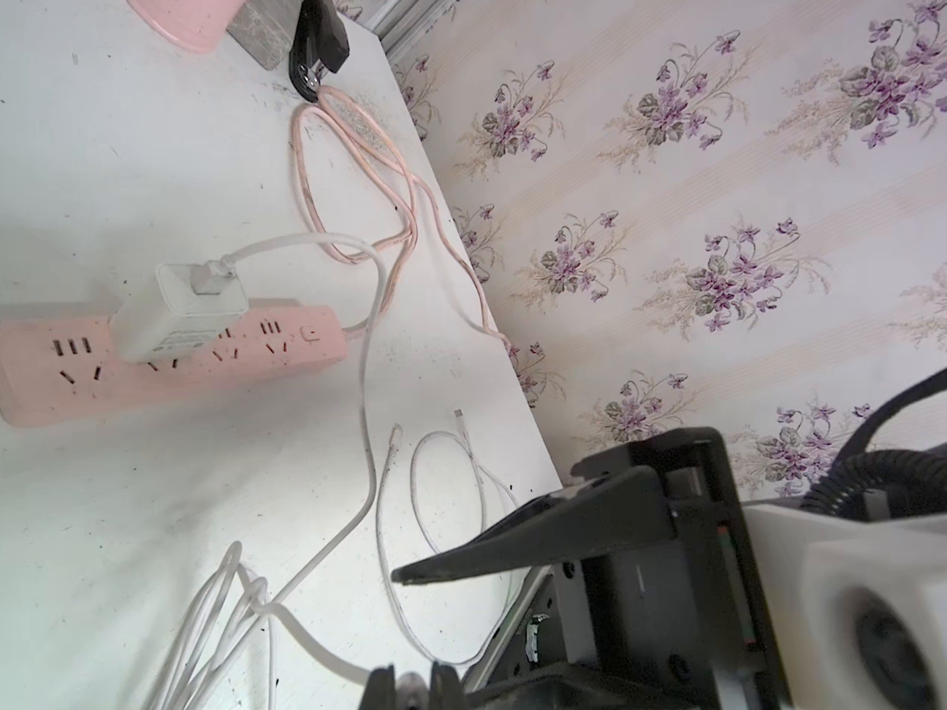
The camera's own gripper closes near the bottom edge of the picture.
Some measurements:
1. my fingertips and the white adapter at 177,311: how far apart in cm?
19.8 centimetres
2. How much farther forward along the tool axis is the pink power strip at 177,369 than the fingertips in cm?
20.2 centimetres
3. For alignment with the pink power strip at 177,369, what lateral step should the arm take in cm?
Left by 13.6 centimetres
